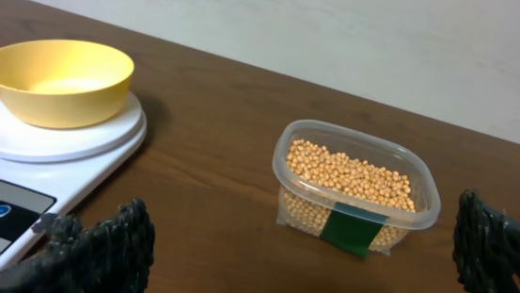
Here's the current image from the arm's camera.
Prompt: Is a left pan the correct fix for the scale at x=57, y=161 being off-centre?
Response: yes

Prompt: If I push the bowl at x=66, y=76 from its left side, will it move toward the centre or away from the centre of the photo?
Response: toward the centre

